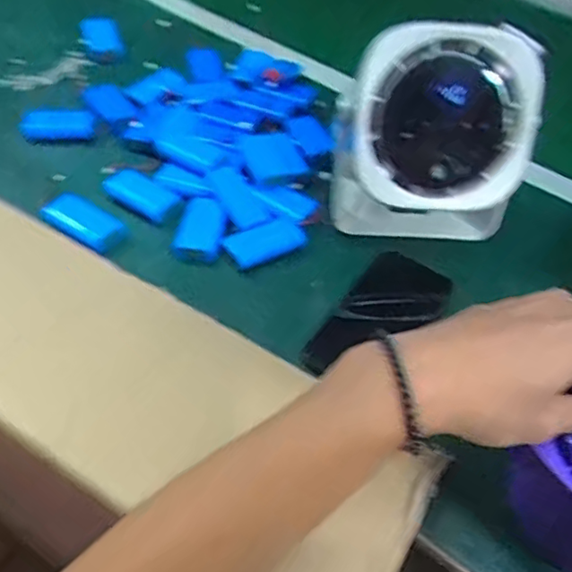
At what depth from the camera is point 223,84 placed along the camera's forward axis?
718 millimetres

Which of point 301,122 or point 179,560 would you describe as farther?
point 301,122

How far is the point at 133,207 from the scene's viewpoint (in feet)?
1.906

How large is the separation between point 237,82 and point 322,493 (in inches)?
21.81

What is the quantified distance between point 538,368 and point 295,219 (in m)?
0.319

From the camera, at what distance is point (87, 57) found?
2.509 feet

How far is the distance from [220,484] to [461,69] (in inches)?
14.27

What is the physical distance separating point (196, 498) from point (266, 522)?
35mm

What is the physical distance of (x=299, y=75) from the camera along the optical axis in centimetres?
77.3

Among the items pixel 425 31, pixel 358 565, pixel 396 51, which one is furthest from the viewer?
pixel 396 51

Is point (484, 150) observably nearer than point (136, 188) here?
Yes

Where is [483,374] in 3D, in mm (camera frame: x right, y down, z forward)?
(94, 42, 287)

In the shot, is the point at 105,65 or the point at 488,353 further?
the point at 105,65

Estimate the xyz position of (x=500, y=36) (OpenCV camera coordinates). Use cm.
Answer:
(15.9, -18.5, 45.3)

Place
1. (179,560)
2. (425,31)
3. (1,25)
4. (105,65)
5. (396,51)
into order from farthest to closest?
(1,25), (105,65), (396,51), (425,31), (179,560)

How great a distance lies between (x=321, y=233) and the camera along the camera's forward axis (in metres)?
0.547

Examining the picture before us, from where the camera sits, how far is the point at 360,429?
0.906 ft

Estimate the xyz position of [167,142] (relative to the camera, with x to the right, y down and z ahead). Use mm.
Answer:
(-122, -148, 633)

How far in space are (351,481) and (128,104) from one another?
1.758 ft

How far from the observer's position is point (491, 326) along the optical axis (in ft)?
1.002

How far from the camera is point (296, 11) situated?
119.8cm

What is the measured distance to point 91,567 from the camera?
0.278 m

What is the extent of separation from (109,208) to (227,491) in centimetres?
36.3
